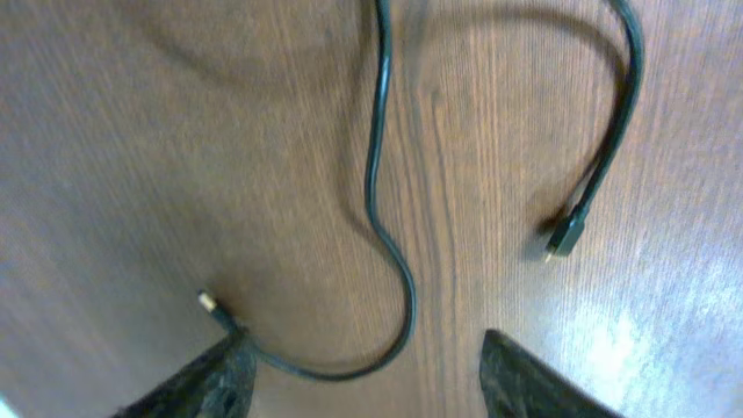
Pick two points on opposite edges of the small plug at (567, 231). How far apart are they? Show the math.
True size ≈ 2.8 cm
Edges: (553, 255), (580, 211)
Size in pixels = sqrt((580 - 553)^2 + (255 - 211)^2) = 52 px
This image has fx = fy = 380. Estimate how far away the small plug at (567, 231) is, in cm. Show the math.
Distance from the camera = focal length * true size / size in pixels = 380 * 2.8 / 52 = 20.5 cm
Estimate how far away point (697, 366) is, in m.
0.247
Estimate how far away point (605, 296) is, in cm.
23.0
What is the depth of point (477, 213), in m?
0.213
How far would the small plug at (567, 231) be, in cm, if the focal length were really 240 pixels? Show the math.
Distance from the camera = focal length * true size / size in pixels = 240 * 2.8 / 52 = 12.9 cm
